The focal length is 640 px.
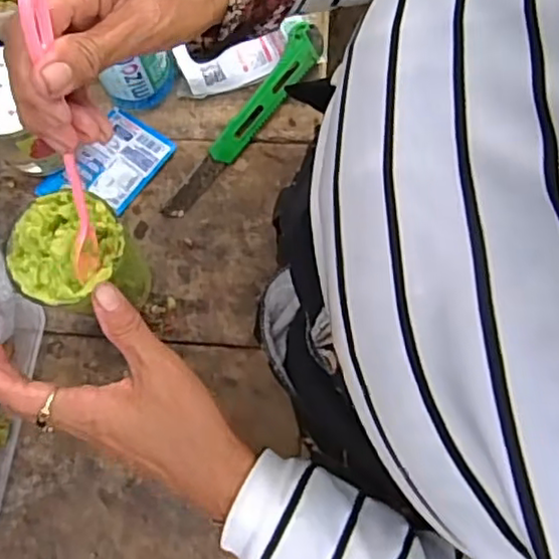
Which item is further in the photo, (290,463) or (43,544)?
(43,544)

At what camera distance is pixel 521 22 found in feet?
0.692

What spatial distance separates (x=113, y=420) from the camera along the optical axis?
36.3 cm

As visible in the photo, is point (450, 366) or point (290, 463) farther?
point (290, 463)

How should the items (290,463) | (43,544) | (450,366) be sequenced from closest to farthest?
1. (450,366)
2. (290,463)
3. (43,544)

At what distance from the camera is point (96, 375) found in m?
0.493

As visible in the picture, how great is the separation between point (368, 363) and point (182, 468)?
0.515 feet

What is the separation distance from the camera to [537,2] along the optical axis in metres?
0.208

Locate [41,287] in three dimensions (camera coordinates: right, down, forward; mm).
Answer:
(-137, 2, 373)

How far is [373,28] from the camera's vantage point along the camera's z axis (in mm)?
270

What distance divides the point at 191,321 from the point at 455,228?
11.88 inches

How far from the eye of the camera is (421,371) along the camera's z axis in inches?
9.14

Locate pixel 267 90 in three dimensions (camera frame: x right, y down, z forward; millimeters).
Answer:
(-9, -159, 516)

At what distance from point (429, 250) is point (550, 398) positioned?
56 millimetres

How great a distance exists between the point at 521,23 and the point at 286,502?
0.260 m

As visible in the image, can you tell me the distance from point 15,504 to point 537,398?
38.4 cm

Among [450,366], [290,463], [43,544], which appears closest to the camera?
[450,366]

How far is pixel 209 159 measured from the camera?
1.676 feet

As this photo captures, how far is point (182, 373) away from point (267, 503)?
0.252ft

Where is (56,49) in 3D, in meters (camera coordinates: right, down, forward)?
(-0.093, -0.095, 0.247)

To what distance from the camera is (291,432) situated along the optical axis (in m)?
0.477

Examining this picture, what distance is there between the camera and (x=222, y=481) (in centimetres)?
36.5
